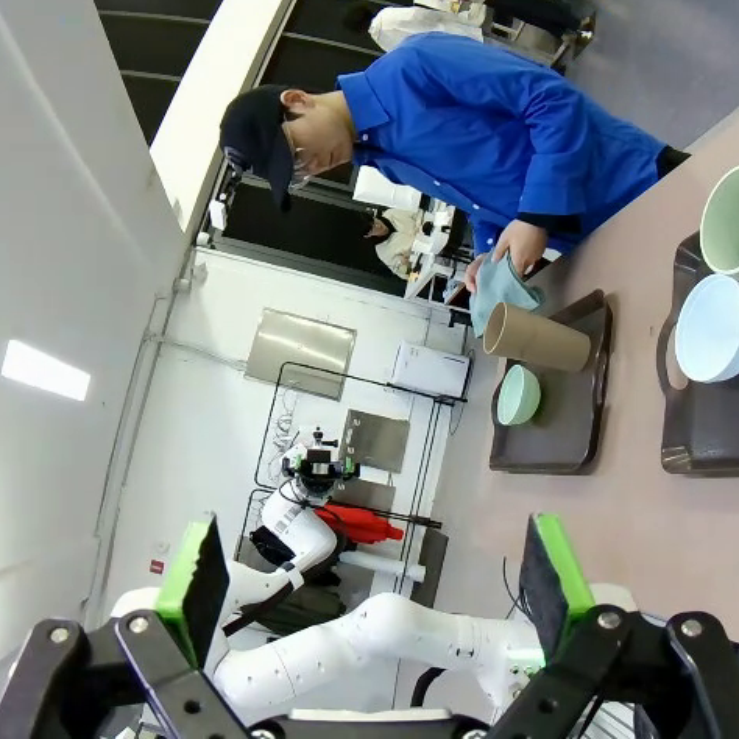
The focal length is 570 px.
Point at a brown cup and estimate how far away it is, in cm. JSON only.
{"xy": [519, 334], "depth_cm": 82.3}
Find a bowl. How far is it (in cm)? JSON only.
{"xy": [717, 337], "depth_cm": 48.3}
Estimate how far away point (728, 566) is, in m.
0.45
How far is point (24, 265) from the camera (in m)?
1.97
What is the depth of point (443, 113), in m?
0.88
